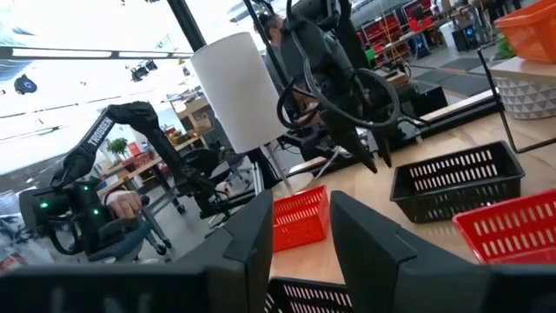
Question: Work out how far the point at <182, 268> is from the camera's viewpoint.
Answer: 1.3 inches

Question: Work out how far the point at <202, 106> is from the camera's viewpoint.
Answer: 173.9 inches

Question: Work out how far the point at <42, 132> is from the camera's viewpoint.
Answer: 134.1 inches

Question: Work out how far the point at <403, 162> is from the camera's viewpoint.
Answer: 24.0 inches

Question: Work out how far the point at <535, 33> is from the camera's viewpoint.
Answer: 13.5 inches

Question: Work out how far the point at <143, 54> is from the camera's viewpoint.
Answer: 160.0 inches

